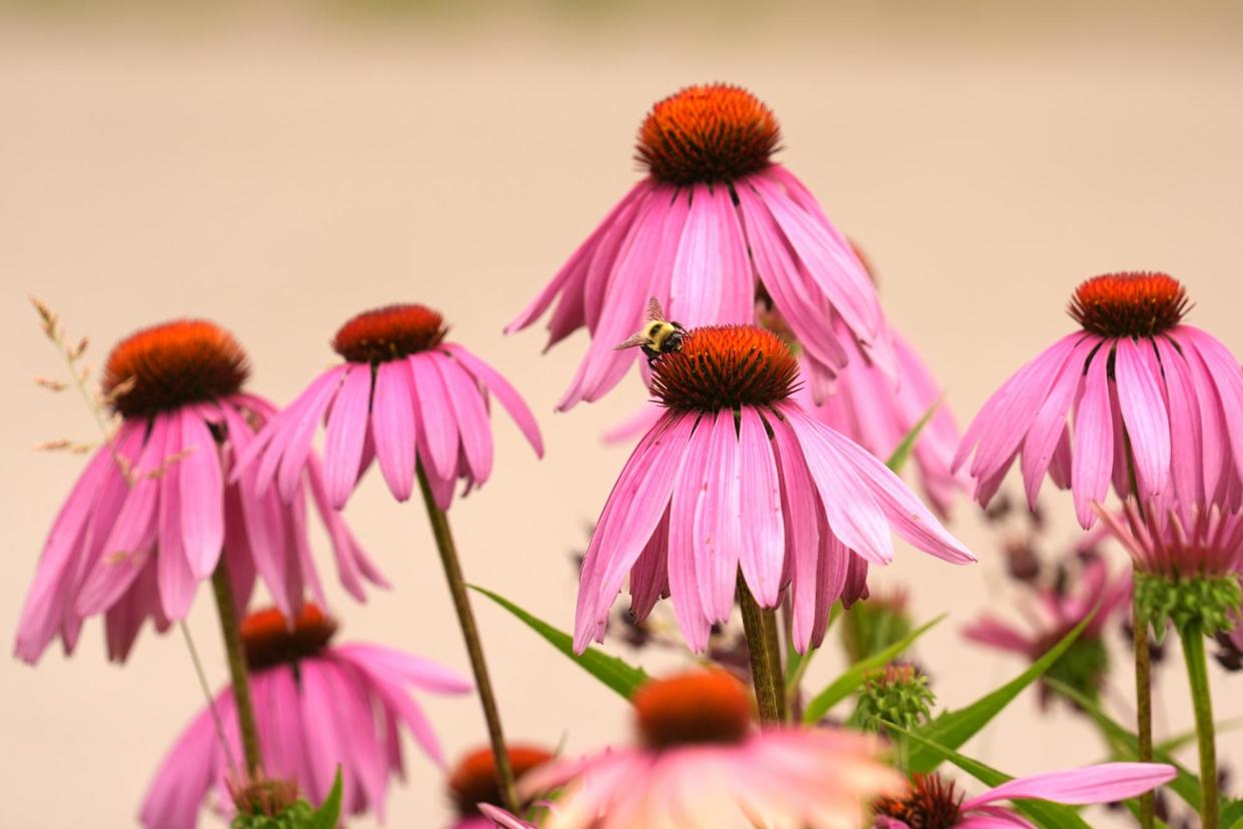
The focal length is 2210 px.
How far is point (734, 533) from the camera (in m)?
0.41
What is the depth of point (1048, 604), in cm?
75.1
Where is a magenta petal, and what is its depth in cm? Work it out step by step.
Position in the image: (1084, 783)
Opposite edges: (962, 806), (1176, 773)
Apparent span = sqrt((1176 - 962)**2 + (806 - 773)**2) = 217 px
True span ~ 4.0 cm
Depth = focal length * true span / apparent span = 2210 * 4.0 / 217 = 40.7 cm
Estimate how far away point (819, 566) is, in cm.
42.8
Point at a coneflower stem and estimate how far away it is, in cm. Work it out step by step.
Position in the image: (470, 640)
Opposite edges: (420, 464), (517, 812)
Apparent span = sqrt((517 - 420)**2 + (812 - 464)**2) = 361 px
True span ~ 8.8 cm
Depth = focal length * true span / apparent span = 2210 * 8.8 / 361 = 53.9 cm
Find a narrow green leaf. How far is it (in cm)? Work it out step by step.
Position in the image: (583, 660)
Opposite edges: (470, 585), (638, 688)
Apparent span = sqrt((638 - 470)**2 + (688 - 585)**2) = 197 px
True span ~ 4.4 cm
Depth = focal length * true span / apparent span = 2210 * 4.4 / 197 = 49.4 cm
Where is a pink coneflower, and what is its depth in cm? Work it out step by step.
Position in the image: (746, 498)
Opposite edges: (600, 516), (903, 487)
Apparent span = sqrt((903 - 600)**2 + (516 - 487)**2) = 304 px
True span ~ 5.9 cm
Depth = focal length * true span / apparent span = 2210 * 5.9 / 304 = 42.9 cm
